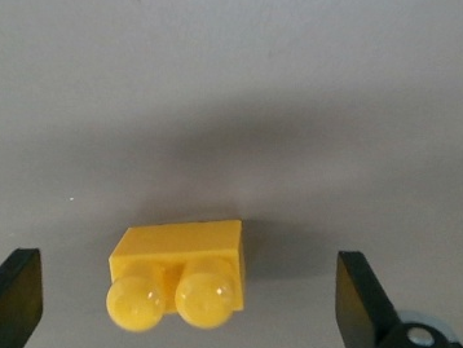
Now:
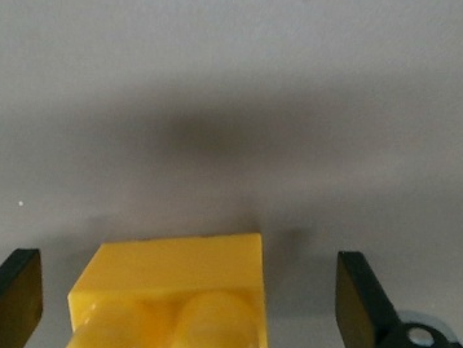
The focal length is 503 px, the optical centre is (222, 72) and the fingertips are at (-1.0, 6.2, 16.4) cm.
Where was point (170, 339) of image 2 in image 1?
[176, 287]
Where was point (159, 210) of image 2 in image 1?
[169, 203]
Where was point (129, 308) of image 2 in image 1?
[149, 267]
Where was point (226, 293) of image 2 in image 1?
[214, 257]
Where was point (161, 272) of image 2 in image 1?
[169, 244]
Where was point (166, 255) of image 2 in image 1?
[173, 235]
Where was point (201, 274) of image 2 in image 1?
[197, 246]
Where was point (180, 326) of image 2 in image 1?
[183, 278]
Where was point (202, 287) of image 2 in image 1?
[197, 253]
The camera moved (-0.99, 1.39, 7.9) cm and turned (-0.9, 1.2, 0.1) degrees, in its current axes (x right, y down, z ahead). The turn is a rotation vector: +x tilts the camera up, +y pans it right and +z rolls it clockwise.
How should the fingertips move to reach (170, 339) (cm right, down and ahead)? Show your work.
Same point in image 1: (176, 287)
Lens distortion: small
Without the rotation = (176, 287) rotated by (0.9, -1.2, -0.1) degrees = (166, 278)
Shift in y = 278 - 339 = -61 px
Pixels from centre = 278 - 72 = 206 px
Depth = (focal length × move down - pixels from centre × move ahead) / shift = (503 × 1.39 - 206 × 7.9) / (-61) = (699.17 - 1627.4) / (-61) = -928.23 / (-61) = 15.2 cm
Right of the camera = (x - centre x) × depth / focal length = (170 - 222) × 15.2 / 503 = -1.6 cm
Down from the camera = (y - centre y) × depth / focal length = (339 - 72) × 15.2 / 503 = 8.1 cm
From the fingertips = (right, down, depth) - fingertips = (-1.6, 8.1, 15.2) - (-1.0, 6.2, 16.4) = (-0.6, 1.9, -1.2) cm
Would the fingertips close on that exact spot? no
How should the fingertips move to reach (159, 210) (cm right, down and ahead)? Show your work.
Same point in image 1: (169, 203)
Lens distortion: small
Without the rotation = (169, 203) rotated by (0.9, -1.2, -0.1) degrees = (159, 195)
Shift in y = 195 - 210 = -15 px
Pixels from centre = 195 - 72 = 123 px
Depth = (focal length × move down - pixels from centre × move ahead) / shift = (503 × 1.39 - 123 × 7.9) / (-15) = (699.17 - 971.7) / (-15) = -272.53 / (-15) = 18.2 cm
Right of the camera = (x - centre x) × depth / focal length = (159 - 222) × 18.2 / 503 = -2.3 cm
Down from the camera = (y - centre y) × depth / focal length = (210 - 72) × 18.2 / 503 = 5.0 cm
From the fingertips = (right, down, depth) - fingertips = (-2.3, 5.0, 18.2) - (-1.0, 6.2, 16.4) = (-1.3, -1.2, 1.8) cm
Would the fingertips close on that exact spot? no
